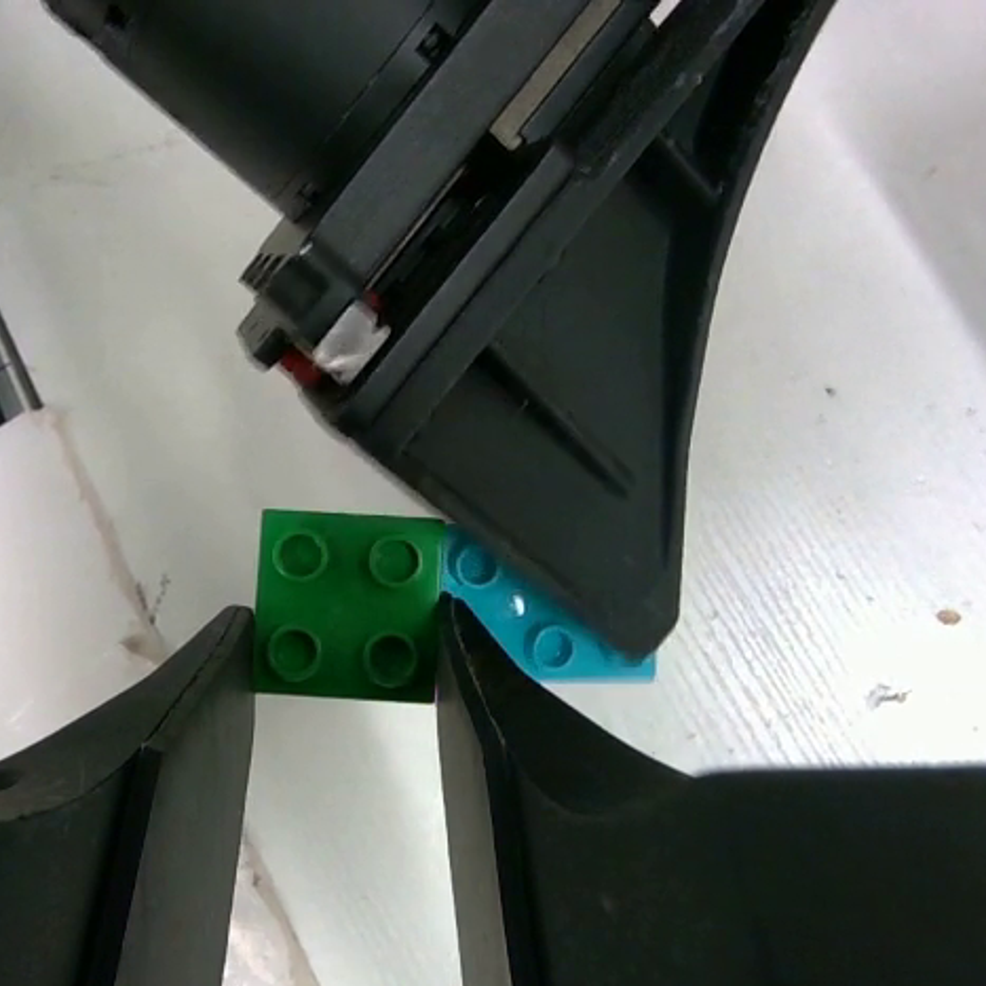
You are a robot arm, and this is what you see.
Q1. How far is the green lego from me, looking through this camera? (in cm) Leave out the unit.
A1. 14.1

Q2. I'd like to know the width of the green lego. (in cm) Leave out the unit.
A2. 3.0

